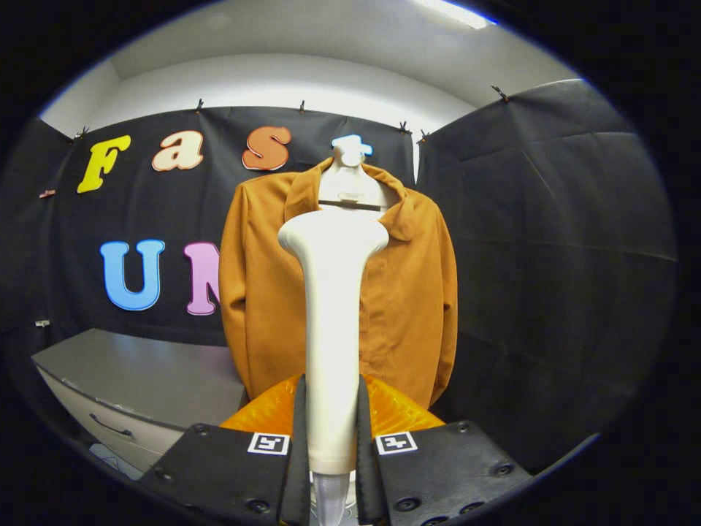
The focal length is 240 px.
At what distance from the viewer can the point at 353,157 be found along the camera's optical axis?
42.9 cm

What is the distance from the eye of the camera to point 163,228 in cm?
72.0

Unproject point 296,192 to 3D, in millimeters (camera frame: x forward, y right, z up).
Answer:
(385, -89, 139)

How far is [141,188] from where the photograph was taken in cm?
65.7

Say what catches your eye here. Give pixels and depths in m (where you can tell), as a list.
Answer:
- grey cabinet [138,379]
- white garment steamer [331,307]: 0.128 m
- white mannequin hanger [351,186]
- orange-brown jacket [406,307]: 0.430 m

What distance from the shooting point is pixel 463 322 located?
87.8cm

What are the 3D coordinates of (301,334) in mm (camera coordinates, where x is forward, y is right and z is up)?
(368, -79, -135)

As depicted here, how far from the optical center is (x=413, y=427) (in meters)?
0.07

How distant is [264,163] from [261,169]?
0.118 ft

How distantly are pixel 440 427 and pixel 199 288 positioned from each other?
0.96 metres

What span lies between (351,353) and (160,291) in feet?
3.14

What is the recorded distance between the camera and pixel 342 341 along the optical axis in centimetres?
12.1

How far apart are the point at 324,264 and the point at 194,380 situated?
421 mm

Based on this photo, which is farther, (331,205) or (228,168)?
(228,168)

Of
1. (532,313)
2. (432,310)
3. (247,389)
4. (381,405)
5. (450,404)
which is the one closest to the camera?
(381,405)

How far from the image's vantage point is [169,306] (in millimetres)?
734

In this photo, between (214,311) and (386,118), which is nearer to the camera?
(214,311)

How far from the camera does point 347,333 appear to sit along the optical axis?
0.12 m
